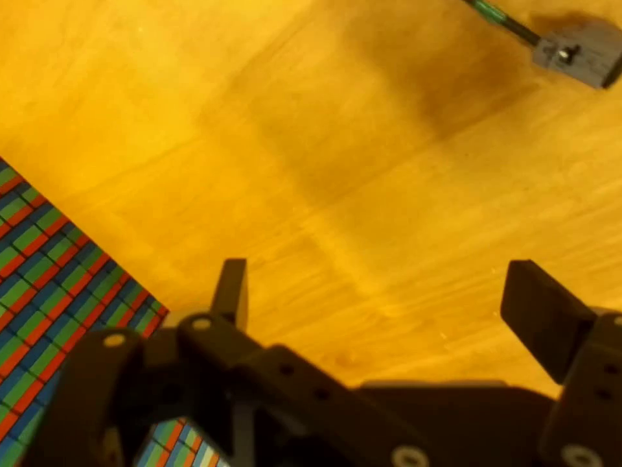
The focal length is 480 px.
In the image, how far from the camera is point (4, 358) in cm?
51.6

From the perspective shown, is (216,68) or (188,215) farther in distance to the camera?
(188,215)

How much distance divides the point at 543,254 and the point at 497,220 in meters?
0.04

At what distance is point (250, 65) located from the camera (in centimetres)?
25.5

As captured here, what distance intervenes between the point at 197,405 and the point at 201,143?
0.20 metres

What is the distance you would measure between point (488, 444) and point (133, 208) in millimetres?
295

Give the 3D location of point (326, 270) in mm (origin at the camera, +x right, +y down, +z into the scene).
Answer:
(11, 25, 325)

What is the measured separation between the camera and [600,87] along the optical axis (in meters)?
0.21

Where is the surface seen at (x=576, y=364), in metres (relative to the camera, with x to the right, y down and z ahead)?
(0.052, 0.026, 0.095)

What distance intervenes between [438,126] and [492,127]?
0.03m

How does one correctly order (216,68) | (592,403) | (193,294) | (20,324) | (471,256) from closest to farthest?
(592,403)
(216,68)
(471,256)
(193,294)
(20,324)

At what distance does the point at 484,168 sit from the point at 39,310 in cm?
53.6

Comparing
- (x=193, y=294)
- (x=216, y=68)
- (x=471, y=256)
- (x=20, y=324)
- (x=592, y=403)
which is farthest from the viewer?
(x=20, y=324)

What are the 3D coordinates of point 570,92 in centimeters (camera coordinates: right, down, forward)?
(12.3, -6.7, 23.1)

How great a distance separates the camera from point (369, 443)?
0.231 ft

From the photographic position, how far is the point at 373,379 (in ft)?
1.25

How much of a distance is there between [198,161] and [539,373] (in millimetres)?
274

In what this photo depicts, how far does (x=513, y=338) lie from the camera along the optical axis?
32.5cm

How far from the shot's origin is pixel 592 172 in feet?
0.82

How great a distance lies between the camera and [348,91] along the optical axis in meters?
0.25

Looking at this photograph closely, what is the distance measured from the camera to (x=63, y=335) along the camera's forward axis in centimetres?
57.1

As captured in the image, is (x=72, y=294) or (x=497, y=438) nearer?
(x=497, y=438)

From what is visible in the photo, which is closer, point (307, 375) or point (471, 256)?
point (307, 375)
